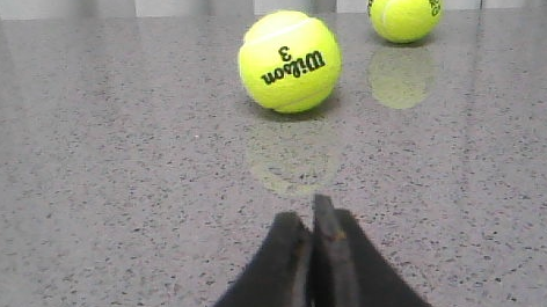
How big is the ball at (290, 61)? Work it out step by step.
Actual size ≈ 6.9 cm
Endpoints: (239, 61), (341, 61)
Size in pixels = 341 − 239 = 102 px
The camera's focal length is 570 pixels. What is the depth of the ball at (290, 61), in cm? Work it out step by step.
Distance from the camera = focal length × actual size ÷ size in pixels = 570 × 6.9 ÷ 102 = 38.6 cm
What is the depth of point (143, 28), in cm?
64.3
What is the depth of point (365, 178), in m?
0.314
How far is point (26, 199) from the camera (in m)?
0.312
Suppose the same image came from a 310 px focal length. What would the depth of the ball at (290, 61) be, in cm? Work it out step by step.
Distance from the camera = focal length × actual size ÷ size in pixels = 310 × 6.9 ÷ 102 = 21.0 cm
